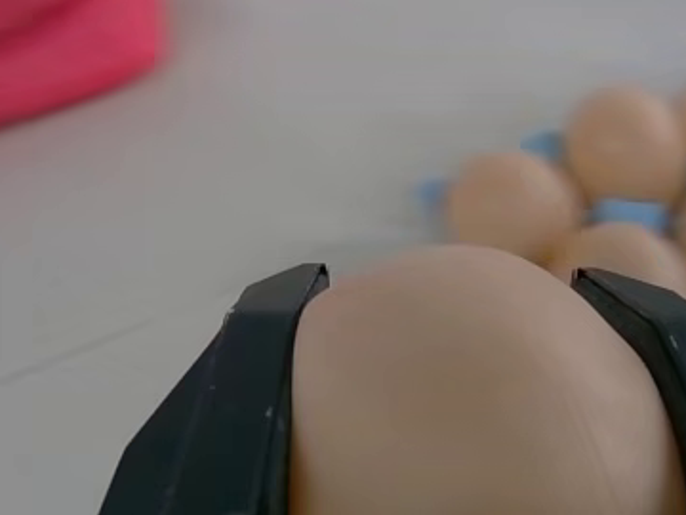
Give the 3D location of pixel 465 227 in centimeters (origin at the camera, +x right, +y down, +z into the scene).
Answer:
(3.5, -0.8, 21.0)

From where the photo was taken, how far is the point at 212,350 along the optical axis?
0.07 m

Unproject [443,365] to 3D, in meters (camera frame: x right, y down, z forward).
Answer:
(0.009, 0.009, 0.066)

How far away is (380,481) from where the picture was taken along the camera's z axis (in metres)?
0.06

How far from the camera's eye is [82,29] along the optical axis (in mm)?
316

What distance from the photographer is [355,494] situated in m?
0.06

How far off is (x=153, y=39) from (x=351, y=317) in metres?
0.30

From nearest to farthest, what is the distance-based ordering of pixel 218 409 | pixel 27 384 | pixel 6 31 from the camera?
pixel 218 409 < pixel 27 384 < pixel 6 31

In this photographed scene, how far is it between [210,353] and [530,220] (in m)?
0.14

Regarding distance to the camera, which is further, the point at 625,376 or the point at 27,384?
the point at 27,384

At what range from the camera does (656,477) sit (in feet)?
0.20

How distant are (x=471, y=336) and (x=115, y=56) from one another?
0.968ft

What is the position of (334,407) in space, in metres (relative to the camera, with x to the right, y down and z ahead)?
(-0.001, 0.013, 0.067)

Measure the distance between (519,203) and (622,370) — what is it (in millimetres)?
139

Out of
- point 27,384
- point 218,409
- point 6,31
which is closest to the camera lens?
point 218,409

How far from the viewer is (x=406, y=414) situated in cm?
6.4

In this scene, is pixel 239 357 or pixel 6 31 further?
pixel 6 31

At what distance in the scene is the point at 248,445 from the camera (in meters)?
0.06

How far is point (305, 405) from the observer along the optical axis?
0.07m

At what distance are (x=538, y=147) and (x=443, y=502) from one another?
0.20 metres

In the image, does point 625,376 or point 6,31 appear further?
point 6,31

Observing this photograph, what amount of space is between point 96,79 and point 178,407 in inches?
11.14

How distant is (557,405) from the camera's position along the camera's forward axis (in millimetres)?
62
